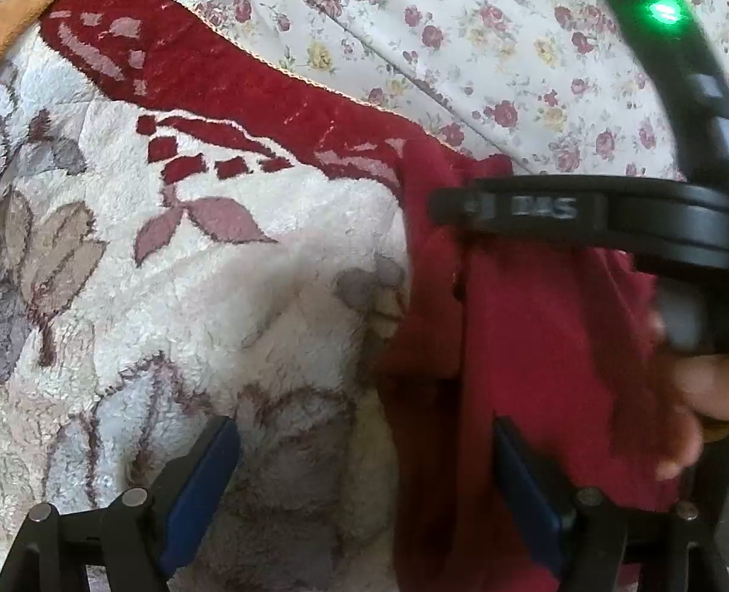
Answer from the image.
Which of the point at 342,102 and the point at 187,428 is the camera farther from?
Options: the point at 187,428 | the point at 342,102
the point at 342,102
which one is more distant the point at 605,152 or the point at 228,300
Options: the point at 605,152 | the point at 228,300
the point at 605,152
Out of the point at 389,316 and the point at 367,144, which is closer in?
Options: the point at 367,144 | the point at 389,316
the point at 389,316
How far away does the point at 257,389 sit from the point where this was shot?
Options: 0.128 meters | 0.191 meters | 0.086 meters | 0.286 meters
0.128 meters
